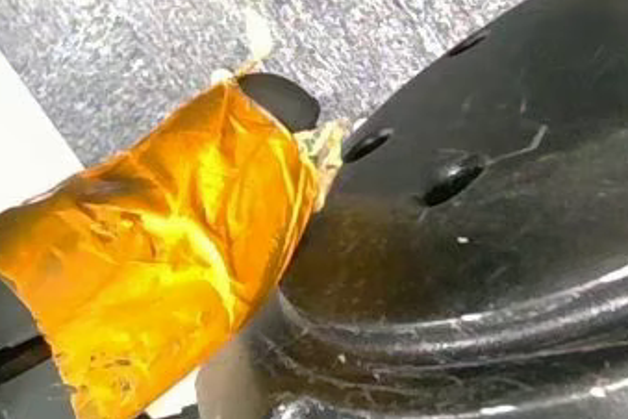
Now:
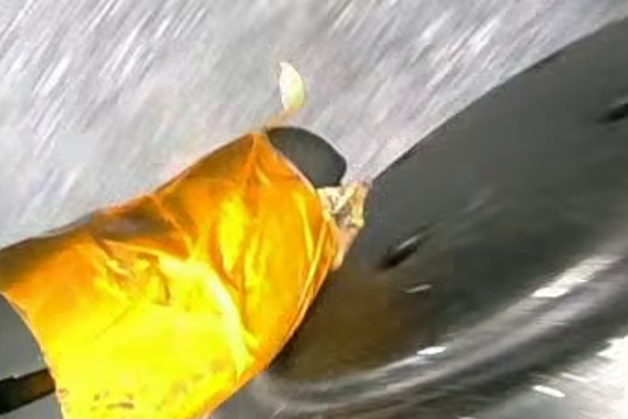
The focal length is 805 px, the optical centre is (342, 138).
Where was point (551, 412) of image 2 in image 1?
[593, 412]
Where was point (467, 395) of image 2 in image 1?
[504, 376]
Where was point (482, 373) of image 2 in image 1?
[524, 352]
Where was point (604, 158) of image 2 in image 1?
out of view
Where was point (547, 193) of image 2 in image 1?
[618, 151]
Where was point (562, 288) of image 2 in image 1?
out of view
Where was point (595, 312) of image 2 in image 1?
out of view
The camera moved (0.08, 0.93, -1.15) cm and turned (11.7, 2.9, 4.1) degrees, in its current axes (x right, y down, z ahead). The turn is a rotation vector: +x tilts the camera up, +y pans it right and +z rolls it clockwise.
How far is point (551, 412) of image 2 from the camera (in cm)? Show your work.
In image 1: (593, 412)
Lens distortion: small
Without the rotation = (593, 412) rotated by (-11.7, -2.9, -4.1) degrees = (597, 586)
Shift in y = 586 - 412 = 174 px
Pixels from centre = 586 - 138 = 448 px
Depth = (focal length * move down - pixels from centre * move ahead) / shift = (805 * 0.93 - 448 * (-1.15)) / 174 = (748.65 - (-515.2)) / 174 = 1263.85 / 174 = 7.3 cm
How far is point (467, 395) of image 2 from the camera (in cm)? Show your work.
In image 1: (504, 376)
Lens distortion: small
Without the rotation = (504, 376) rotated by (-11.7, -2.9, -4.1) degrees = (498, 553)
Shift in y = 553 - 395 = 158 px
Pixels from centre = 553 - 138 = 415 px
Depth = (focal length * move down - pixels from centre * move ahead) / shift = (805 * 0.93 - 415 * (-1.15)) / 158 = (748.65 - (-477.25)) / 158 = 1225.9 / 158 = 7.8 cm
